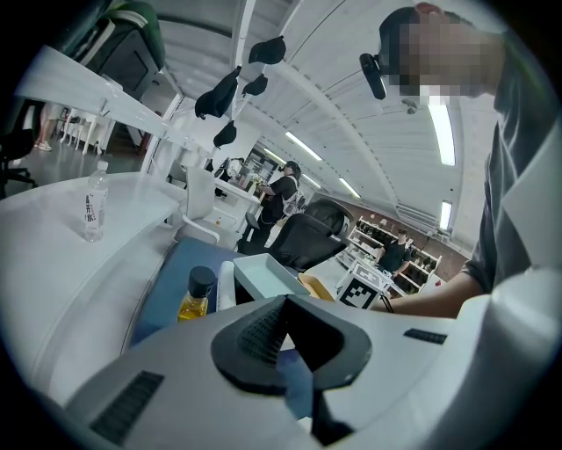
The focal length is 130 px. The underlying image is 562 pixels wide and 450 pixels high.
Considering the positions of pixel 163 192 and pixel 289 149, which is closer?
pixel 163 192

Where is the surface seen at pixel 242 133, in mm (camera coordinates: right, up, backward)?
(-1371, 3175, -3881)

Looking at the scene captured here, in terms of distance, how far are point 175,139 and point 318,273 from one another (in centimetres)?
299.6

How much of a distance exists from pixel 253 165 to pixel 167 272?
15.948ft

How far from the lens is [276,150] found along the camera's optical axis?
4.497m

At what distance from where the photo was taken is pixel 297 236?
27.32 inches

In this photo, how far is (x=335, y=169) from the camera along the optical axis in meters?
4.230

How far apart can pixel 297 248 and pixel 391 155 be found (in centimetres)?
284.8

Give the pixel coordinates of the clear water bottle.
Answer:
(92, 205)

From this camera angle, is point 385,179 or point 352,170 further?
point 352,170

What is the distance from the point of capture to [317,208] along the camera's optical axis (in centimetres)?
68.3

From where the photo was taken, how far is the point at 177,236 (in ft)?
2.748

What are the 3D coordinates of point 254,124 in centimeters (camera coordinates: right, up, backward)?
(-96.9, 343.2, -377.4)

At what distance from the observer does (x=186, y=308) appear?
0.147m

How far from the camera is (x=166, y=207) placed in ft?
2.074

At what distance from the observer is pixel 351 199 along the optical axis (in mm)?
4701

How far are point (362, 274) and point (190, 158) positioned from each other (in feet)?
16.626

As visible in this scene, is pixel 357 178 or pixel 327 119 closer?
pixel 327 119
